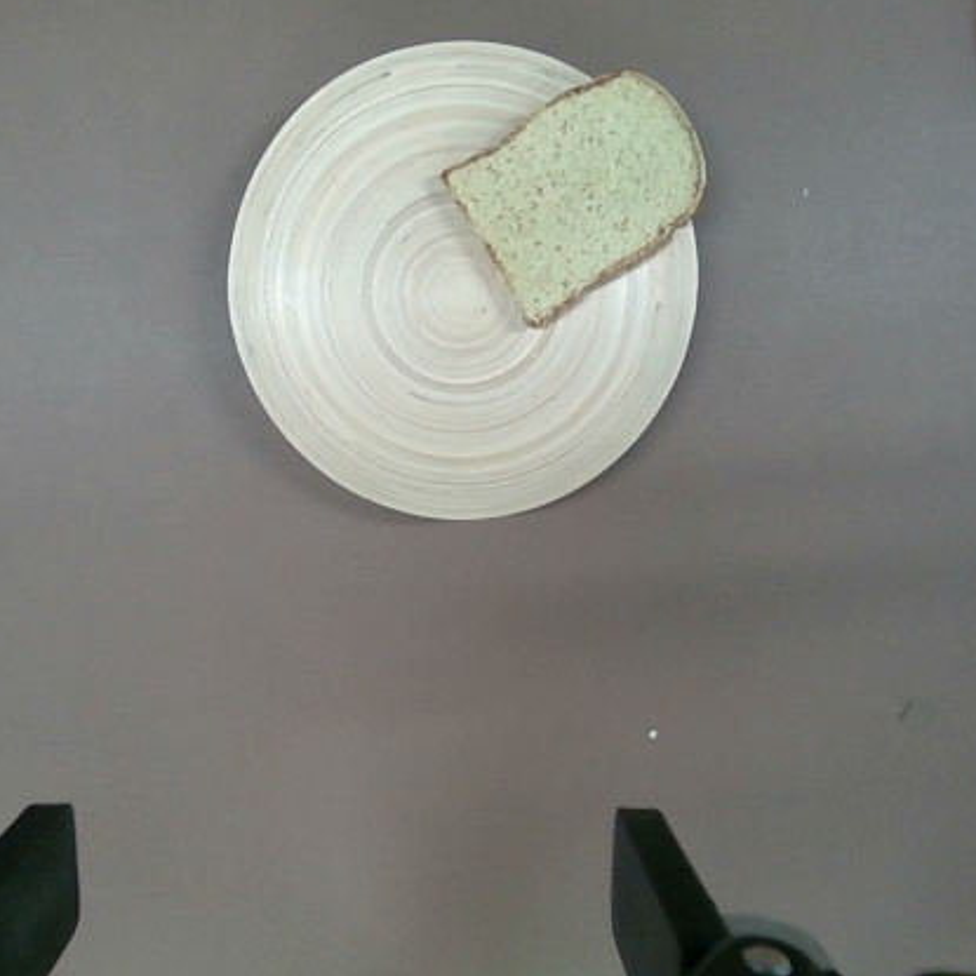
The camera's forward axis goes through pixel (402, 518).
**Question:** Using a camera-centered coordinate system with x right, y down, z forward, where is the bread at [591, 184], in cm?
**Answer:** (11.9, -21.0, 57.2)

